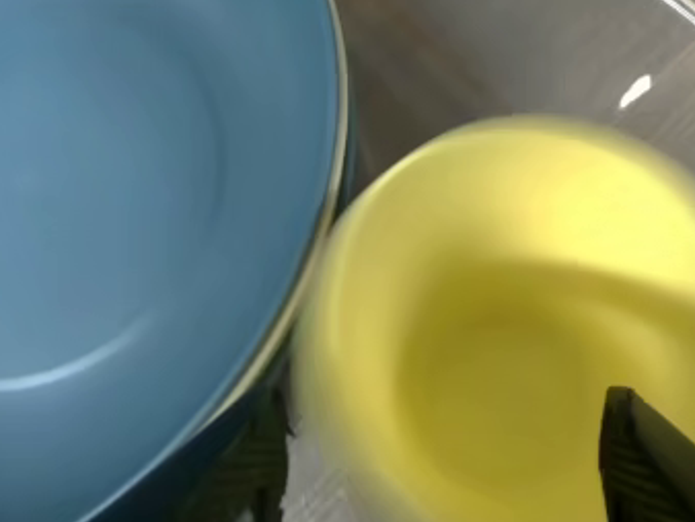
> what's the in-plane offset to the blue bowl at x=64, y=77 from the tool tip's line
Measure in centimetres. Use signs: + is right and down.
-12.0, -1.0
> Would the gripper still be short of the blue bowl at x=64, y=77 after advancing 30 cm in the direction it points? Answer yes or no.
no
